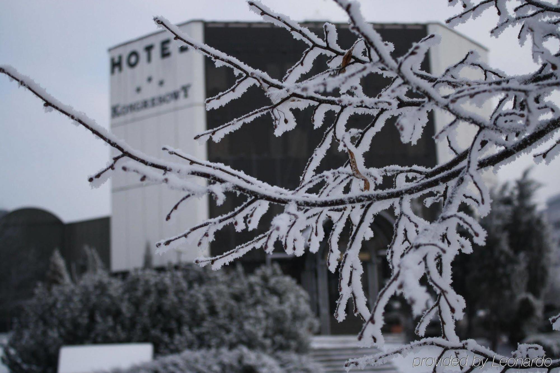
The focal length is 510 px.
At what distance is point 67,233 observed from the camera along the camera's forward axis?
25.3 meters

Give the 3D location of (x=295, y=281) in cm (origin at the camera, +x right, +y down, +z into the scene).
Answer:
(36, 226, 1218)

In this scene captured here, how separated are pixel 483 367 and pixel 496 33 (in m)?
0.94

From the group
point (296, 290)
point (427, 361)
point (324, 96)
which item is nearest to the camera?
point (324, 96)

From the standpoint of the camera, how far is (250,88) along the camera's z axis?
571 inches

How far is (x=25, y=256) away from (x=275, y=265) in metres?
18.5

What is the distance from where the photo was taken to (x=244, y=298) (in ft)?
36.8

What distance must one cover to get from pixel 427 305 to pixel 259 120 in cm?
1660

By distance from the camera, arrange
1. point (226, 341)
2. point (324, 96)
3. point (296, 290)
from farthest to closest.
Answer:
point (296, 290), point (226, 341), point (324, 96)

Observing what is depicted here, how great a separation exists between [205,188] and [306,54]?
2.01 feet

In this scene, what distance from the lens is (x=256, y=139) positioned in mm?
17781

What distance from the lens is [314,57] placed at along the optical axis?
1452 mm

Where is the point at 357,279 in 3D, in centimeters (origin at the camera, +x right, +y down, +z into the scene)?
(17, 21, 115)

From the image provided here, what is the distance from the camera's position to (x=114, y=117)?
840 inches

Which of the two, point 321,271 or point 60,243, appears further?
point 60,243

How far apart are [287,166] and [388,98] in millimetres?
16506

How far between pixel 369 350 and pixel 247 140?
872 centimetres

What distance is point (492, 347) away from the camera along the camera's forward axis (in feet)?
48.1

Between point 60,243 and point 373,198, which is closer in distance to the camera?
point 373,198

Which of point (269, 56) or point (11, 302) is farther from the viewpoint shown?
point (11, 302)

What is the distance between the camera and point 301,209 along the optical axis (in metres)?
1.33

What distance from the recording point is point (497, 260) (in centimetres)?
1450

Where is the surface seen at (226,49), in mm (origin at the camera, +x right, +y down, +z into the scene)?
(-1727, -4457, 16609)
